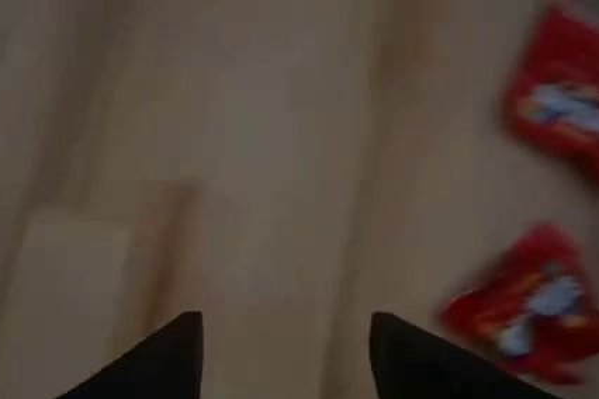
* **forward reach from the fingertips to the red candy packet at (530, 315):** 3.2 inches
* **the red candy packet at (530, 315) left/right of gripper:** right
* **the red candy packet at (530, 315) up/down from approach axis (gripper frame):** down 1.4 inches
